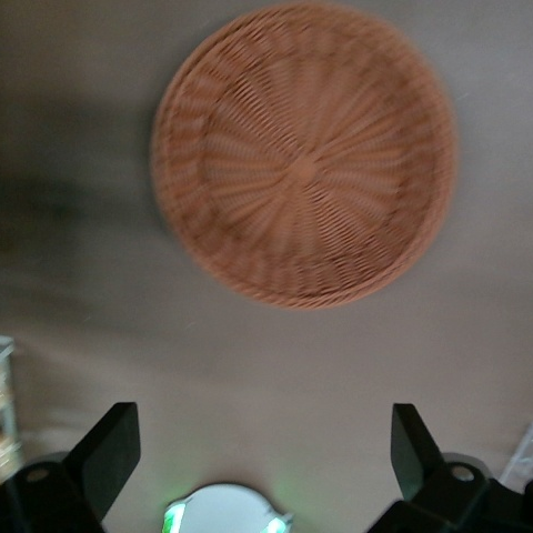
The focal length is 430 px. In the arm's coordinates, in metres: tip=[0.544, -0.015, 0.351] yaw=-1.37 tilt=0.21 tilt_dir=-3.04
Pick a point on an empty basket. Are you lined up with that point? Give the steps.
Empty basket: at (303, 156)
Where the gripper would land: (293, 208)
Gap right in the picture ≈ 0.012 m
Gap up in the picture ≈ 0.057 m
Picture right, in the arm's axes = (cos(yaw), sin(yaw)) = (cos(-1.37), sin(-1.37)) = (0.199, -0.980)
Picture up, in the arm's axes = (-sin(yaw), cos(yaw)) = (0.980, 0.199)
Move = gap right × picture right + gap up × picture up = 0.012 × (0.199, -0.980) + 0.057 × (0.980, 0.199) = (0.058, 0.000) m
Goal = tip + move = (0.544, -0.015) + (0.058, 0.000) = (0.602, -0.015) m
Distance to move = √(0.058² + 0.000²) = 0.058 m
Lined up (within 0.02 m)? 0.058 ≥ 0.02, so no
